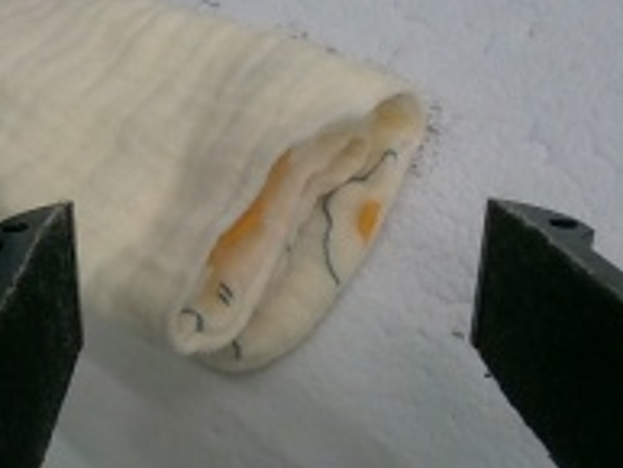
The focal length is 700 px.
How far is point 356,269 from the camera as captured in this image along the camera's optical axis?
14.0cm

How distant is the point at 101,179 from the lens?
0.129 metres

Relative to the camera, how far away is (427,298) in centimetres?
13.6

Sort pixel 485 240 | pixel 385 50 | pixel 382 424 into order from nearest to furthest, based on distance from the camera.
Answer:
pixel 485 240
pixel 382 424
pixel 385 50

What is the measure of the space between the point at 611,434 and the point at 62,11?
138 mm

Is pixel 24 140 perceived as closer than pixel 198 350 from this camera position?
No

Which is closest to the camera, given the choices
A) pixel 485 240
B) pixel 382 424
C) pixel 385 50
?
pixel 485 240

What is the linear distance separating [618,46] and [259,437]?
111 mm

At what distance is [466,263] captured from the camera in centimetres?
13.9

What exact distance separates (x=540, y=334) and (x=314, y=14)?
11.2 centimetres

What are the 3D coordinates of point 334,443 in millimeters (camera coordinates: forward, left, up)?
(125, -4, -37)

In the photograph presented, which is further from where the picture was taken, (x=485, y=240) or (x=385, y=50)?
(x=385, y=50)

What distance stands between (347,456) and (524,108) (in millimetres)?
81

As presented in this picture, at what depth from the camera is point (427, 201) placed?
146 millimetres

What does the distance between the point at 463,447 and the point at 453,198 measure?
4.9cm

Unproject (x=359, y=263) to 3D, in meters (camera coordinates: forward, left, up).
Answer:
(0.141, -0.009, -0.006)

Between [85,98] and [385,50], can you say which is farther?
[385,50]

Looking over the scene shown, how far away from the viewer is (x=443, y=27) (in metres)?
0.168

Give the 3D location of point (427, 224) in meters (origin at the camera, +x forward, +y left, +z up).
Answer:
(0.143, -0.022, 0.002)

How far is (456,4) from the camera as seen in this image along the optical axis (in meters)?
0.171

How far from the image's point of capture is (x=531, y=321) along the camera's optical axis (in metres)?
0.090

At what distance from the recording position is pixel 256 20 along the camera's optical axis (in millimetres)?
177
